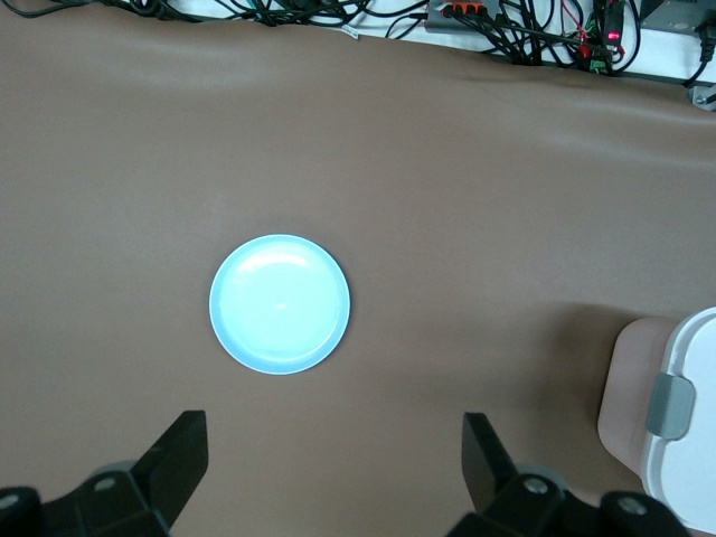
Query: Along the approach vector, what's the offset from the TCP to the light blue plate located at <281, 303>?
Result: 42.2 centimetres
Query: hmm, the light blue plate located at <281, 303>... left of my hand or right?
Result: Left
